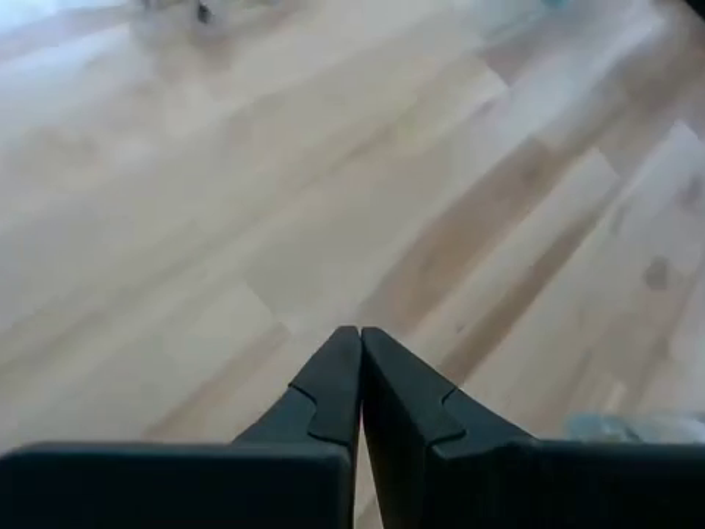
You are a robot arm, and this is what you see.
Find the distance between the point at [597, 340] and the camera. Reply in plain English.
That's 35.9 centimeters.

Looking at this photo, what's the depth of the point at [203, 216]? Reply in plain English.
Depth: 27.3 centimeters.

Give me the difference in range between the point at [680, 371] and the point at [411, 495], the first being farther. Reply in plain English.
That's about 31.2 centimeters.

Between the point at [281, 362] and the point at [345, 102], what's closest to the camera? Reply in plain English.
The point at [281, 362], I think.

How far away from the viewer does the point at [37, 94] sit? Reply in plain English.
It's roughly 26.0 centimeters from the lens.

